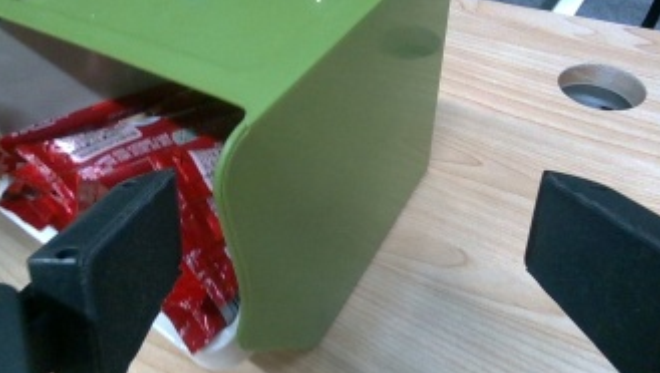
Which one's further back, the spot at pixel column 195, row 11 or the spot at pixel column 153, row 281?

the spot at pixel column 195, row 11

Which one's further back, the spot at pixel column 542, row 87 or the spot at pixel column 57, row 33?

the spot at pixel column 542, row 87

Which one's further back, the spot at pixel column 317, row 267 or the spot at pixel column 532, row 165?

the spot at pixel column 532, row 165

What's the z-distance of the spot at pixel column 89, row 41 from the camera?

11.9 cm

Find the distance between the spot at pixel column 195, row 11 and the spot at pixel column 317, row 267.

9.4 cm

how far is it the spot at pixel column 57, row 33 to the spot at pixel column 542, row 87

27.9 cm

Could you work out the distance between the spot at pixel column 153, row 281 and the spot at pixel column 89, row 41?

8.0 cm

